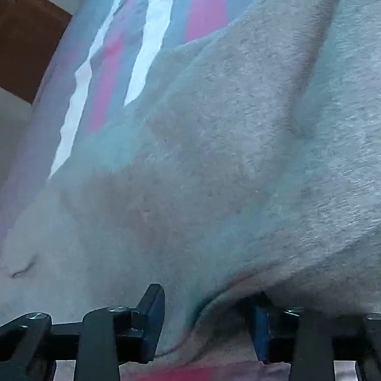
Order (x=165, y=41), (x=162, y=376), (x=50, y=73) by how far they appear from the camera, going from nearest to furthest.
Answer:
(x=162, y=376) → (x=165, y=41) → (x=50, y=73)

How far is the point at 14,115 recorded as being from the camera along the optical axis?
209.1 centimetres

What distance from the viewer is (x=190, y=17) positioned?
0.31m

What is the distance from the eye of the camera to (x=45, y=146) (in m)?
0.53

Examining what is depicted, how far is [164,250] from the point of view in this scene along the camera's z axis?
0.545 feet

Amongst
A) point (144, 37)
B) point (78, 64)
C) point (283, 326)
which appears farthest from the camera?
point (78, 64)

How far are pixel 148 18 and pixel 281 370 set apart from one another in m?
0.40

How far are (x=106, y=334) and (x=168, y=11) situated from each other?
0.36 metres

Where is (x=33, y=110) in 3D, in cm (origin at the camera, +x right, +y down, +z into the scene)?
(-34.5, -17.7, 74.1)

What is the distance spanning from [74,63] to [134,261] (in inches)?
21.64

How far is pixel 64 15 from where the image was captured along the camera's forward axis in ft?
5.29

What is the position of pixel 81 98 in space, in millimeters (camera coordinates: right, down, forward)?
(-149, -125, 475)

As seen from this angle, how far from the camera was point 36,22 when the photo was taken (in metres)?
1.64

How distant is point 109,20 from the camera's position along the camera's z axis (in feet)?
1.85

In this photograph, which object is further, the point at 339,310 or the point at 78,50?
the point at 78,50

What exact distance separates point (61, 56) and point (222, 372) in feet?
2.67

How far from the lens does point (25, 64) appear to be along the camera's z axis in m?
1.90

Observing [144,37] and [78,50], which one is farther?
[78,50]

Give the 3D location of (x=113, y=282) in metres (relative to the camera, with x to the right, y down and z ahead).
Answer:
(-0.041, 0.048, 0.187)

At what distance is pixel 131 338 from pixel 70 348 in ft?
0.05

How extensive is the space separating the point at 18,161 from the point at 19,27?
1.42 meters

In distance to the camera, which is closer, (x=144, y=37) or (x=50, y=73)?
(x=144, y=37)

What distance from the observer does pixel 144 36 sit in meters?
0.39
